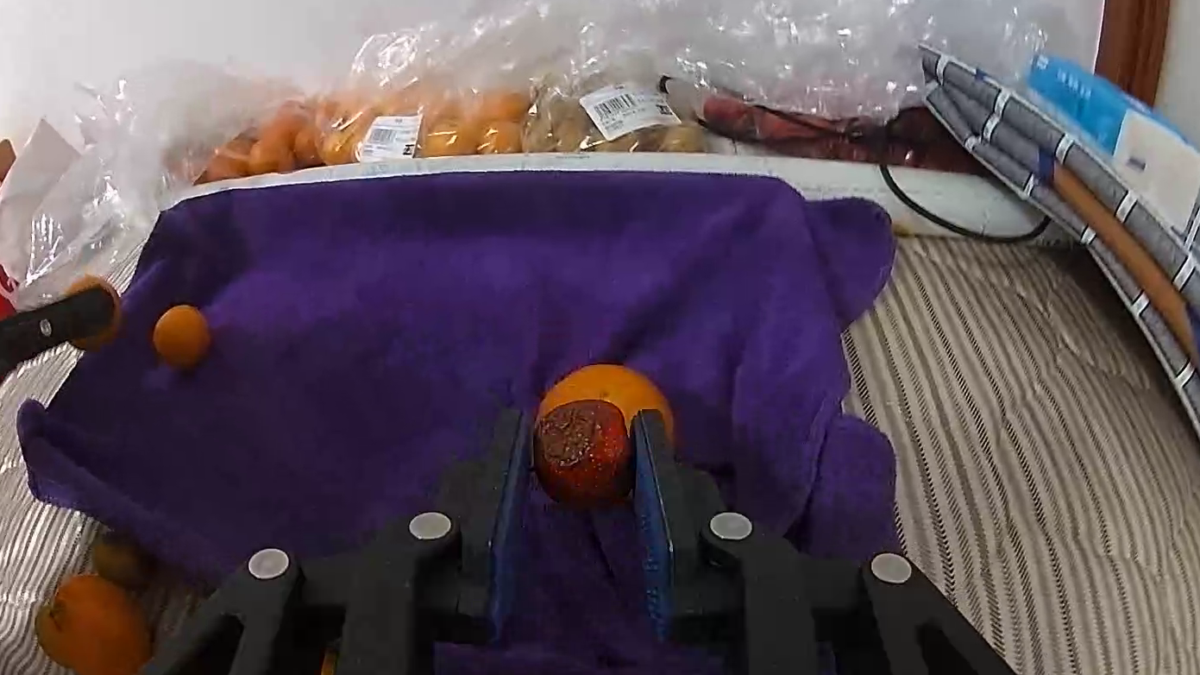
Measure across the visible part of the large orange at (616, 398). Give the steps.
True size ~ 3.3 cm
Opposite edges: (551, 388), (670, 408)
Size in pixels = sqrt((670 - 551)**2 + (408 - 388)**2) = 121 px
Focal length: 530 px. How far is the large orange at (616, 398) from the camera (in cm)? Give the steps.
Distance = focal length * true size / size in pixels = 530 * 3.3 / 121 = 14.5 cm
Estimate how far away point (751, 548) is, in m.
0.071
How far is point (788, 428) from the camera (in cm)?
14.1
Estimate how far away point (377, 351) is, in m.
0.211
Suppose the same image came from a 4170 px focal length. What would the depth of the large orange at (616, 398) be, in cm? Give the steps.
Distance = focal length * true size / size in pixels = 4170 * 3.3 / 121 = 113.7 cm
